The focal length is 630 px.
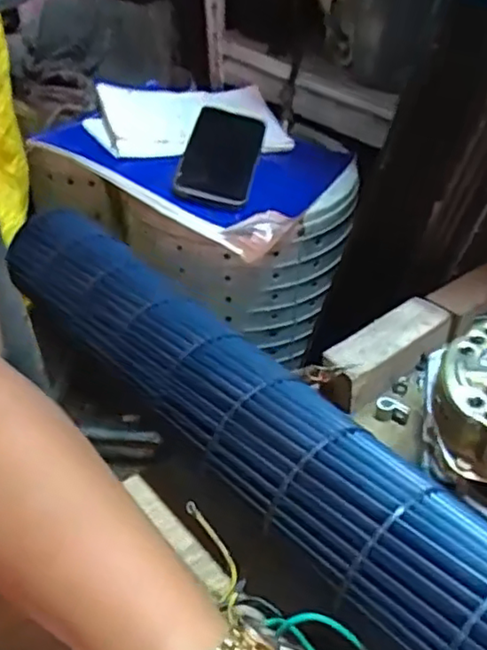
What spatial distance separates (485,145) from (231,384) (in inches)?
11.39

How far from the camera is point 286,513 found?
0.33 metres

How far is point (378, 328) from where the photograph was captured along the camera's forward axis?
508 mm

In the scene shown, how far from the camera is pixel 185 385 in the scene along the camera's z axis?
39.3 cm

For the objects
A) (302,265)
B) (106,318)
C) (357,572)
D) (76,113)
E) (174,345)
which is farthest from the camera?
(76,113)

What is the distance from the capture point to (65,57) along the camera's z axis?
2.819ft

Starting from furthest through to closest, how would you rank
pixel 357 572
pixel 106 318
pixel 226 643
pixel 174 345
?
pixel 106 318, pixel 174 345, pixel 357 572, pixel 226 643

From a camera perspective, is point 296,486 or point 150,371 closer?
point 296,486

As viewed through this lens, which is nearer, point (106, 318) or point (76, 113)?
point (106, 318)

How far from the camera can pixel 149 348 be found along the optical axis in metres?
0.42

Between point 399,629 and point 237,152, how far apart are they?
1.862ft

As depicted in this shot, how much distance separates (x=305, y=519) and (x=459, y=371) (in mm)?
127

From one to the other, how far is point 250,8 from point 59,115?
13.97 inches

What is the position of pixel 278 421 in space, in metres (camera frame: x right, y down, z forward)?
(0.020, 0.055, 0.353)

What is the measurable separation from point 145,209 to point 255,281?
142 mm

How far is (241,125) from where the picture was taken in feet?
2.50

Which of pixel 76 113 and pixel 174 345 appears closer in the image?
pixel 174 345

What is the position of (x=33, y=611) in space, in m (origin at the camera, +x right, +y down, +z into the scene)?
(-0.088, 0.121, 0.264)

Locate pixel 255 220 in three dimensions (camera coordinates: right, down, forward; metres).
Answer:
(0.014, -0.101, 0.635)

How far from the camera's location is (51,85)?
32.96 inches

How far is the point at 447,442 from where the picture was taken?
358 mm

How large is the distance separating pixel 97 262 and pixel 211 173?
0.25 meters

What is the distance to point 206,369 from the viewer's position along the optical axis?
39.4 cm
